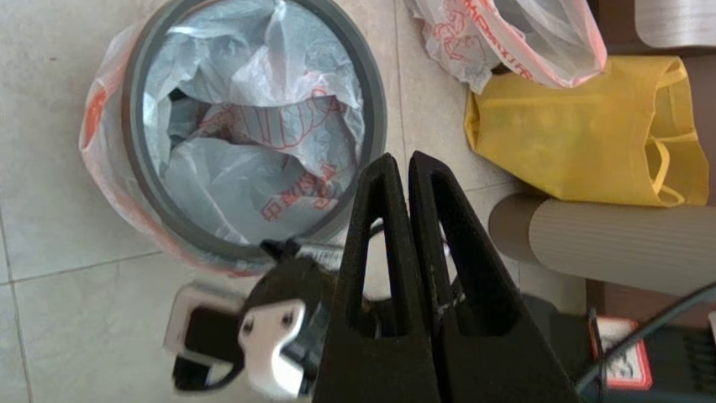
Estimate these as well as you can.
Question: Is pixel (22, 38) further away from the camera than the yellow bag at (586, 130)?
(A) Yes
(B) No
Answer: B

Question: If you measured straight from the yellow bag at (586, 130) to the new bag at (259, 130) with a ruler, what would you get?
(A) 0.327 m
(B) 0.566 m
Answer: B

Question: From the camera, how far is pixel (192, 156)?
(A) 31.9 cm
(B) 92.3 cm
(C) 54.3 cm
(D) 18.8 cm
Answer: C

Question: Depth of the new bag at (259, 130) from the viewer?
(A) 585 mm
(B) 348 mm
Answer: A

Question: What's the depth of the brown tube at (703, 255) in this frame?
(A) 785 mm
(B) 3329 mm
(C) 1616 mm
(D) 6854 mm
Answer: A

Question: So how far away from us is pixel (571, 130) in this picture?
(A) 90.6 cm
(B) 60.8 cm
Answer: A

